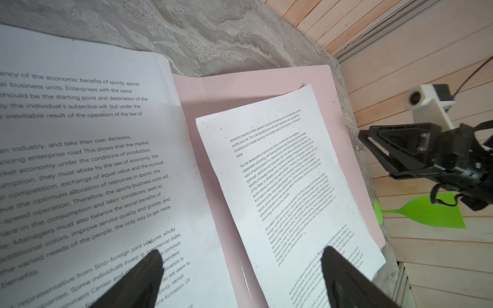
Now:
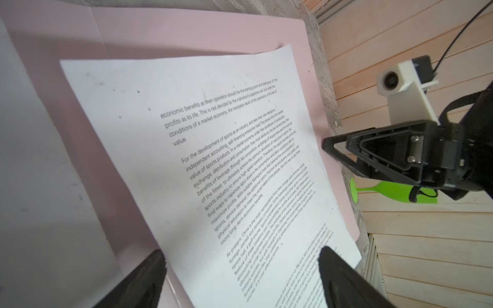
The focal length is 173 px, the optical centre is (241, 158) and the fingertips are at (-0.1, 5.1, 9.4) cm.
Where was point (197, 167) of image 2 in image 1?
[248, 170]
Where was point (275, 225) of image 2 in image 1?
[299, 218]
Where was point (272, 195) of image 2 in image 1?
[296, 195]
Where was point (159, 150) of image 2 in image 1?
[230, 159]
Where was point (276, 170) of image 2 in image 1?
[300, 177]
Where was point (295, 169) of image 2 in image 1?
[316, 177]
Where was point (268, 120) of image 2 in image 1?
[293, 140]
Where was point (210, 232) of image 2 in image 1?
[256, 211]
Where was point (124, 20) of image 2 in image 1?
[215, 86]
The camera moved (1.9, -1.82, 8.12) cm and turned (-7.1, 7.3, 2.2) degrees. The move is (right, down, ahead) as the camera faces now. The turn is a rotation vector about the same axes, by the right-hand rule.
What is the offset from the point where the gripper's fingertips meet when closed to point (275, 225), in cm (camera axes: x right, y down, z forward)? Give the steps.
In image 1: (299, 218)
Lens distortion: small
With the camera's turn undone = (299, 218) rotated by (7.1, -7.3, -2.2) degrees = (276, 192)
Shift in y = 192 - 225 = -33 px
Pixels from centre = 192 - 158 = 34 px
Depth = (focal length * move down - pixels from centre * move ahead) / shift = (173 * (-1.82) - 34 * 8.12) / (-33) = (-314.86 - 276.08) / (-33) = -590.94 / (-33) = 17.9 cm
Right of the camera ≈ 3.5 cm
Down from the camera ≈ 6.5 cm
Offset = (right, down, depth) - fingertips = (3.5, 6.5, 17.9) - (-0.1, 5.1, 9.4) = (3.6, 1.4, 8.5) cm
Is that point where the fingertips would close? no
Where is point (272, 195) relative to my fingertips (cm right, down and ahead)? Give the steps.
In image 1: (296, 195)
Lens distortion: small
With the camera's turn undone = (296, 195) rotated by (7.1, -7.3, -2.2) degrees = (273, 171)
Shift in y = 171 - 195 = -24 px
Pixels from centre = 171 - 158 = 13 px
Depth = (focal length * move down - pixels from centre * move ahead) / shift = (173 * (-1.82) - 13 * 8.12) / (-24) = (-314.86 - 105.56) / (-24) = -420.42 / (-24) = 17.5 cm
Right of the camera ≈ 3.1 cm
Down from the camera ≈ 3.5 cm
Offset = (right, down, depth) - fingertips = (3.1, 3.5, 17.5) - (-0.1, 5.1, 9.4) = (3.2, -1.6, 8.1) cm
Is that point where the fingertips would close? no
